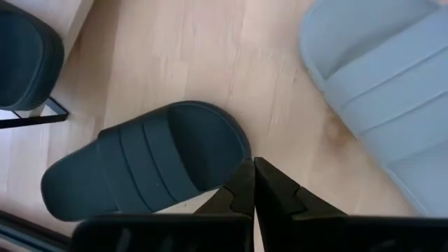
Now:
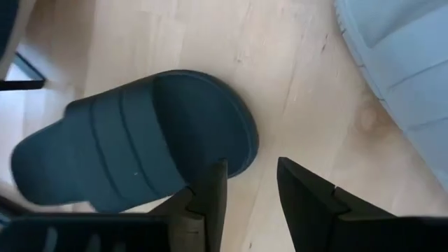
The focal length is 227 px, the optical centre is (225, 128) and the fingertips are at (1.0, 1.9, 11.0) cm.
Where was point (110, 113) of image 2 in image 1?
[135, 137]
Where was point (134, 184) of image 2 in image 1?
[156, 192]
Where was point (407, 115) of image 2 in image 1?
[356, 124]
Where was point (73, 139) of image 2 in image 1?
[106, 160]
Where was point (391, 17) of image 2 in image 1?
[338, 58]
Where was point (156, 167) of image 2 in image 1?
[173, 178]
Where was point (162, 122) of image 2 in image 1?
[176, 142]
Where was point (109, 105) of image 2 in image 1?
[134, 131]
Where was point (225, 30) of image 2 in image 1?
[220, 68]
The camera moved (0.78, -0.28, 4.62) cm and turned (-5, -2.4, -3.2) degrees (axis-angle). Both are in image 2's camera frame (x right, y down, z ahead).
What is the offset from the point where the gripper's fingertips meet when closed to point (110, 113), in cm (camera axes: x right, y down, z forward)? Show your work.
Same point in image 1: (135, 137)
Lens distortion: small
Corrected for the turn = (135, 137) rotated by (5, 2.4, 3.2) degrees = (146, 112)
Disparity in x = 146 - 110 = 36 px
Pixels from centre = 146 - 225 = -79 px
Depth = (focal length * move right - pixels from centre * move ahead) / disparity = (227 * 0.78 - (-79) * 4.62) / 36 = (177.06 - (-364.98)) / 36 = 542.04 / 36 = 15.1 cm
Right of the camera = (x - centre x) * depth / focal length = (110 - 225) * 15.1 / 227 = -7.6 cm
Down from the camera = (y - centre y) * depth / focal length = (113 - 128) * 15.1 / 227 = -1.0 cm
Offset = (right, down, depth) - fingertips = (-7.6, -1.0, 15.1) - (1.0, 1.9, 11.0) = (-8.6, -2.9, 4.1) cm
If I closed now, would that point be between the fingertips? no
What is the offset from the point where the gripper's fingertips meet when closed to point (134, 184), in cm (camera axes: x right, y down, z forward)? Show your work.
Same point in image 1: (156, 192)
Lens distortion: small
Corrected for the turn = (156, 192) rotated by (5, 2.4, 3.2) degrees = (165, 167)
Disparity in x = 165 - 134 = 31 px
Pixels from centre = 165 - 225 = -60 px
Depth = (focal length * move right - pixels from centre * move ahead) / disparity = (227 * 0.78 - (-60) * 4.62) / 31 = (177.06 - (-277.2)) / 31 = 454.26 / 31 = 14.7 cm
Right of the camera = (x - centre x) * depth / focal length = (134 - 225) * 14.7 / 227 = -5.9 cm
Down from the camera = (y - centre y) * depth / focal length = (184 - 128) * 14.7 / 227 = 3.6 cm
Offset = (right, down, depth) - fingertips = (-5.9, 3.6, 14.7) - (1.0, 1.9, 11.0) = (-6.9, 1.7, 3.7) cm
If I closed now, would that point be between the fingertips? no
